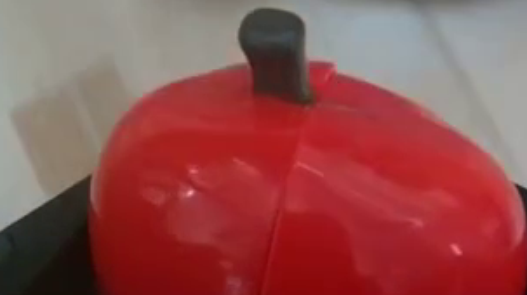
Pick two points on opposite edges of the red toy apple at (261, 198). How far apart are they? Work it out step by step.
Actual size ≈ 5.3 cm
Endpoints: (89, 198), (520, 198)
Size in pixels = 520 − 89 = 431 px
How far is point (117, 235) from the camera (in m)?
0.07
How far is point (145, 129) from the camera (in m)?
0.07
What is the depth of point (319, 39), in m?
0.17
